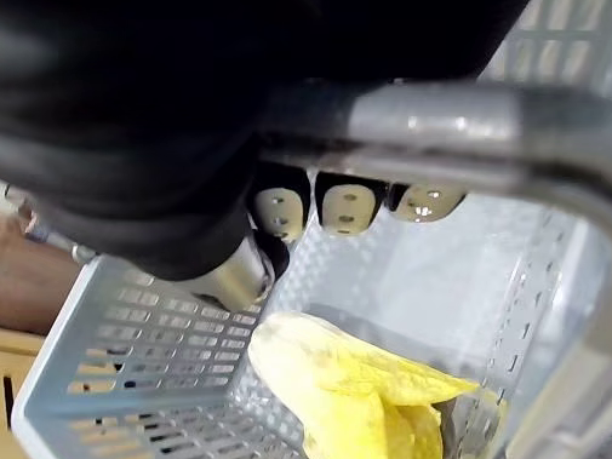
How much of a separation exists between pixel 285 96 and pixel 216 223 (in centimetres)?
2.6

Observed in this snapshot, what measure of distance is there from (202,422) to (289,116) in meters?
0.299

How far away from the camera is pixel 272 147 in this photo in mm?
69

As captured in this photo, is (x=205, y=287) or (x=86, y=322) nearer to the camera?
(x=205, y=287)

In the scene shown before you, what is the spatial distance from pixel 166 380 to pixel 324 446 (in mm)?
137

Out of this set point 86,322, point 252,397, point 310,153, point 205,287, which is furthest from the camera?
point 252,397

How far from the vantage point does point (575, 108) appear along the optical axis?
1.93 inches

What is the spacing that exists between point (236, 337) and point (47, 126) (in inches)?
12.29

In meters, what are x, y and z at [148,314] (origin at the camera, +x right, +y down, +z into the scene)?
(-0.120, 0.065, 0.270)

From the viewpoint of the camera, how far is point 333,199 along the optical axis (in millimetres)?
97

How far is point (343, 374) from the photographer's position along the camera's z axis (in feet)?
0.910

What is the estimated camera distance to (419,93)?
5.6 centimetres

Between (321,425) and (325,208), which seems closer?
(325,208)

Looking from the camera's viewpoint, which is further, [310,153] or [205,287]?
[205,287]

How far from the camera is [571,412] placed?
8.2cm

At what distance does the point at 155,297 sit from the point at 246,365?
120 millimetres

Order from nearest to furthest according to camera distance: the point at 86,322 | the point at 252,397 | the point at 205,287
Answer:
1. the point at 205,287
2. the point at 86,322
3. the point at 252,397

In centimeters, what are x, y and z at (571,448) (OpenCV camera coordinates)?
(6.3, 5.2, 8.8)

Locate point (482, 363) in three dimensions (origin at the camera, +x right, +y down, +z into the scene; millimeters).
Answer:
(125, 96, 265)

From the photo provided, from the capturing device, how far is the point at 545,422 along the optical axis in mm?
88

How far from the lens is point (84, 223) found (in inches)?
2.38

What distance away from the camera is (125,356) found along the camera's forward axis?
0.893 feet

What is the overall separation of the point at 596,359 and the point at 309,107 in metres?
0.070
